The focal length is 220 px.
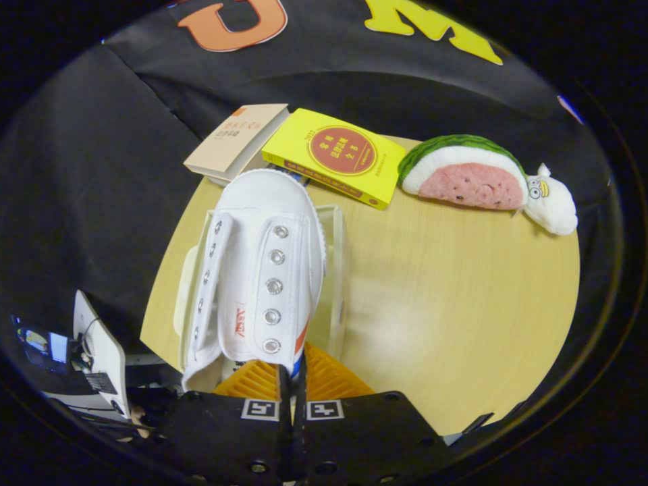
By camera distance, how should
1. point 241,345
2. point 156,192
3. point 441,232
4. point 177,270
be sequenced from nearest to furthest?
point 241,345, point 441,232, point 177,270, point 156,192

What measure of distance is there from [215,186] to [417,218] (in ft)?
1.715

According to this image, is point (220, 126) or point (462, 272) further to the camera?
point (220, 126)

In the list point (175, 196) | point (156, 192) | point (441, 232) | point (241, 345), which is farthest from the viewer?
point (175, 196)

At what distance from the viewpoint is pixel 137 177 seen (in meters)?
0.545

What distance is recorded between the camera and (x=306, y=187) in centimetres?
46.7

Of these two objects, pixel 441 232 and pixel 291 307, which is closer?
pixel 291 307

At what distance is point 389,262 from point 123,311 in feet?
3.504

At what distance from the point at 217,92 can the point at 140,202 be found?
55.0 cm

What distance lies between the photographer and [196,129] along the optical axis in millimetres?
649

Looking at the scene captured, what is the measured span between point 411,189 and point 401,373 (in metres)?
0.386

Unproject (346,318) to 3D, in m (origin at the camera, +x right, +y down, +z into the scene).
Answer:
(0.041, 0.146, 0.350)

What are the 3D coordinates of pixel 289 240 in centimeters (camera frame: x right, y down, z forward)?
(-1.9, -0.2, 12.4)

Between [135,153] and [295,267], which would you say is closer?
[295,267]

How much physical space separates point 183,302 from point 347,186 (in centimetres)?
45.9

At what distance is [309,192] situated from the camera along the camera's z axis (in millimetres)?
461

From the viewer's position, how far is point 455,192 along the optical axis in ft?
1.097

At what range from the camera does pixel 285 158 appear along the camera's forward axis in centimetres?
37.6

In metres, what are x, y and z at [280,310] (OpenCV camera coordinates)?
(-0.023, 0.042, 0.112)

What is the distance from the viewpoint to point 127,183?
0.517m

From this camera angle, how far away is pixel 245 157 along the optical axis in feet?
1.307

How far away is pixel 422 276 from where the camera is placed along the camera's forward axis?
35.7 centimetres

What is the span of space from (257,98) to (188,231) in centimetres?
51.0
